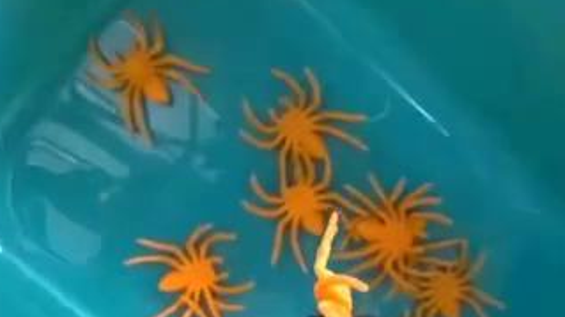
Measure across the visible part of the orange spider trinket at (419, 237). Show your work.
Actual span ~ 3.3 cm
Edges: (348, 226), (459, 244)
Span in pixels = sqrt((459 - 348)**2 + (244 - 226)**2) = 112 px
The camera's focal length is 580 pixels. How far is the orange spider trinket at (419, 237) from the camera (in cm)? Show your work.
Distance from the camera = focal length * actual span / span in pixels = 580 * 3.3 / 112 = 17.1 cm
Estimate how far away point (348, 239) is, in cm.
16.5
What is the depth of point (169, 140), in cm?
15.7
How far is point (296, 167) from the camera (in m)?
0.161
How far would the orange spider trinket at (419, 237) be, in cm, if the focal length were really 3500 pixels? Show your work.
Distance from the camera = focal length * actual span / span in pixels = 3500 * 3.3 / 112 = 103.1 cm
